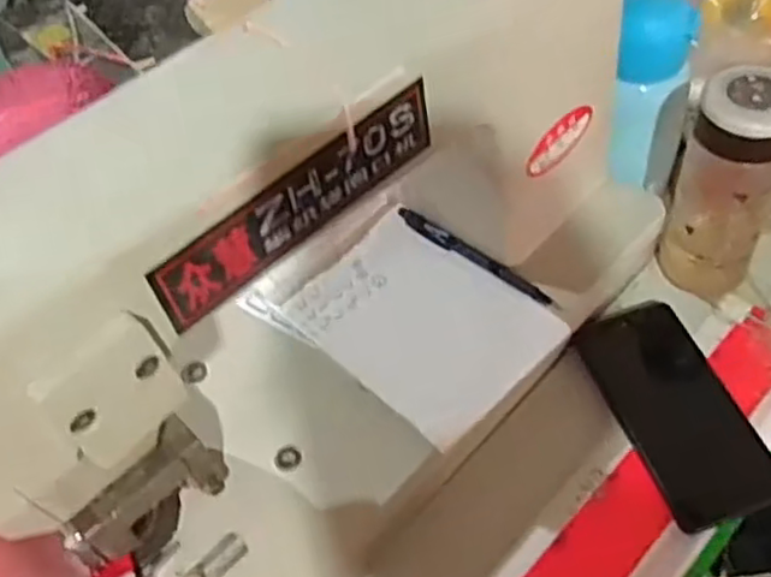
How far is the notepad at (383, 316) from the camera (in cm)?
56.4
